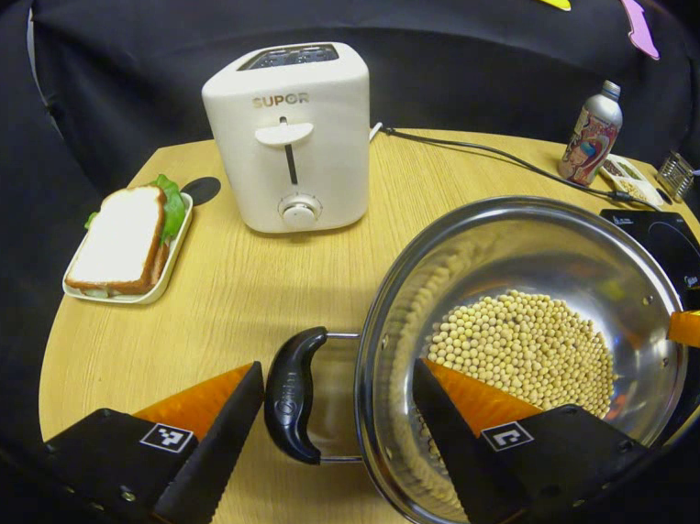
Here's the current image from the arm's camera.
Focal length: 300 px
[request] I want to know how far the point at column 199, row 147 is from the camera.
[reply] roughly 36.6 cm
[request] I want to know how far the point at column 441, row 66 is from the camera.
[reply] roughly 37.6 cm
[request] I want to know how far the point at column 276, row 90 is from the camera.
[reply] roughly 14.3 cm
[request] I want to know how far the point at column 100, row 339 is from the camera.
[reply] roughly 17.5 cm
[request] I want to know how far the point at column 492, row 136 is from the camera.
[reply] roughly 39.4 cm
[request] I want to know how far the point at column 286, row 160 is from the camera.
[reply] roughly 18.9 cm
